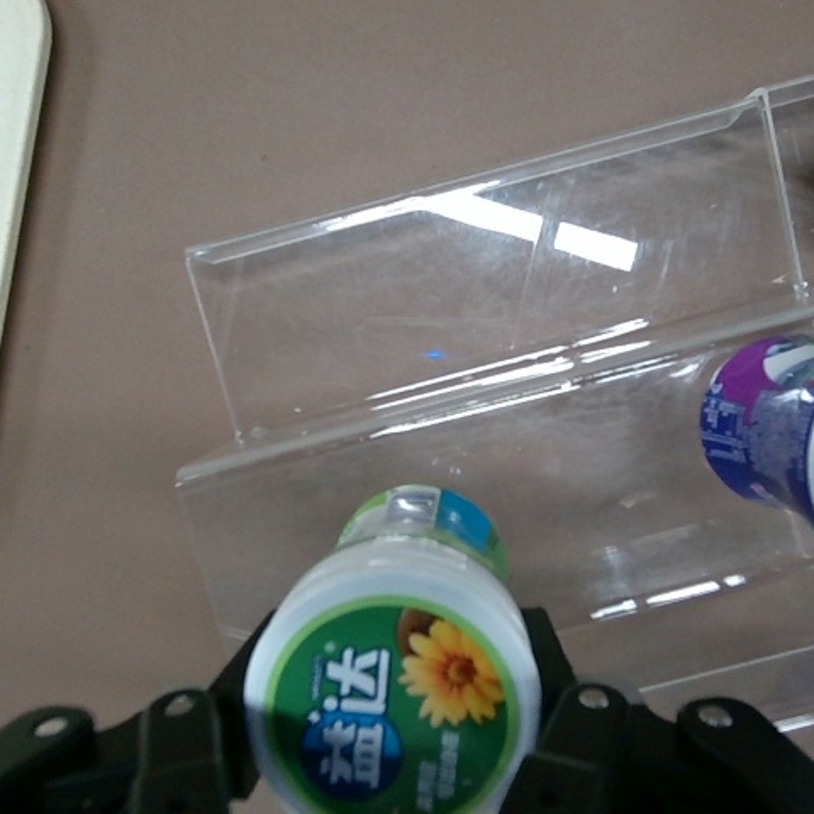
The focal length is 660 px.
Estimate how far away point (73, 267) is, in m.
0.281
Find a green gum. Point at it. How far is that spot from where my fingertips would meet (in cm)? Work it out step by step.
Where the fingertips would meet: at (412, 632), depth: about 15.5 cm
Green gum: at (395, 679), depth: about 11.9 cm
Forward = object depth - fingertip depth = 11.9 - 15.5 = -3.6 cm
Right of the fingertips: about -0.1 cm
Down from the fingertips: about -0.4 cm
Straight-line distance = sqrt(forward^2 + right^2 + down^2) = sqrt((-3.6)^2 + (-0.1)^2 + (-0.4)^2) = 3.6 cm
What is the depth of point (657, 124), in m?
0.276
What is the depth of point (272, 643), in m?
0.119
